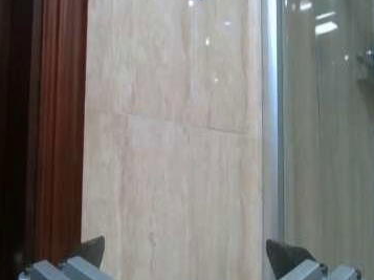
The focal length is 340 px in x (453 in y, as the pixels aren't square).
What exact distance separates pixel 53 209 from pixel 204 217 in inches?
12.56

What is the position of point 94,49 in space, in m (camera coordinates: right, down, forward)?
(-0.150, -0.110, 0.544)

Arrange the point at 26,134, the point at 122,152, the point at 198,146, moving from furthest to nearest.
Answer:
the point at 198,146 > the point at 122,152 > the point at 26,134

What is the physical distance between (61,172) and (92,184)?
0.06m

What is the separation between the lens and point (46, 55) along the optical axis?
0.48 m

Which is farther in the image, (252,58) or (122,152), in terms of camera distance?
(252,58)

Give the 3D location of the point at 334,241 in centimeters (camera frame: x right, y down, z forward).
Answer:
(31.2, 16.1, 73.8)

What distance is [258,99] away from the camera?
83.7 centimetres

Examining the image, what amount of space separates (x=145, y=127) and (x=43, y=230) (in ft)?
0.72

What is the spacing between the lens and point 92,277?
136 mm

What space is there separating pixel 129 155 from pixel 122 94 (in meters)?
0.08

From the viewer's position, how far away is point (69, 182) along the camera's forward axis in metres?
0.48

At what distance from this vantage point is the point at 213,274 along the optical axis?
27.79 inches

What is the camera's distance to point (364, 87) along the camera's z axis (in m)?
0.72

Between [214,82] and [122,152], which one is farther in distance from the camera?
[214,82]

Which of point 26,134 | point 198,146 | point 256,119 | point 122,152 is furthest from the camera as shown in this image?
point 256,119

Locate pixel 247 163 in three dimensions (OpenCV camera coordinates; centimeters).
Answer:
(14.0, 3.9, 79.8)

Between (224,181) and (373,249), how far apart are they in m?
0.30

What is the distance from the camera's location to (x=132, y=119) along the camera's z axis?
58.6cm

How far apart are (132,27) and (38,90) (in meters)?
0.19

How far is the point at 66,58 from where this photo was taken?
492mm

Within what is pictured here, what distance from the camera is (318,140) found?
77.8cm
